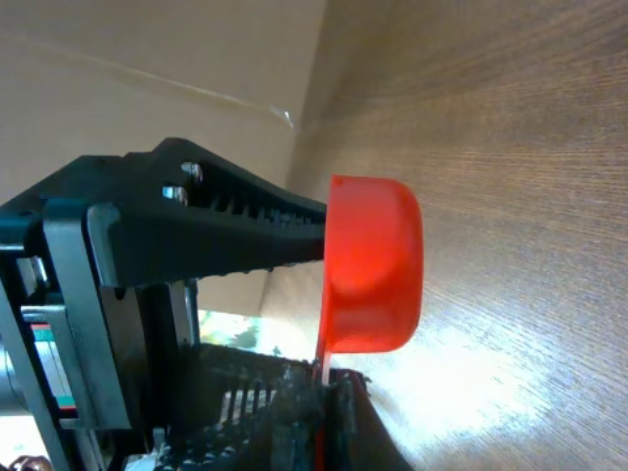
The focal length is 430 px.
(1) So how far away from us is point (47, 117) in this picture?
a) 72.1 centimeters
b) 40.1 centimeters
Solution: a
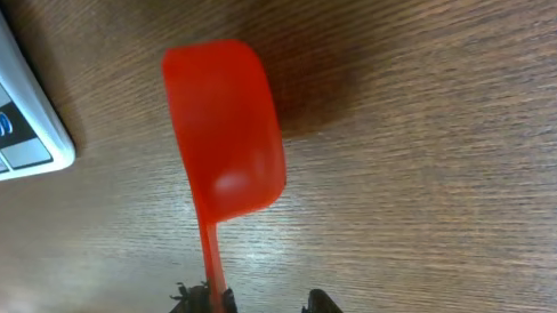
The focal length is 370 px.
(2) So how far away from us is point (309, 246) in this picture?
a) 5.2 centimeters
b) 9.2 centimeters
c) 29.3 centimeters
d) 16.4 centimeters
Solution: d
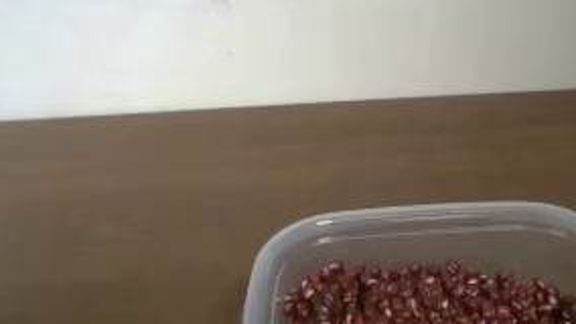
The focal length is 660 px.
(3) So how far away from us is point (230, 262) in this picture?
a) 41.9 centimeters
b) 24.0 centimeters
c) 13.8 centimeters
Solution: a
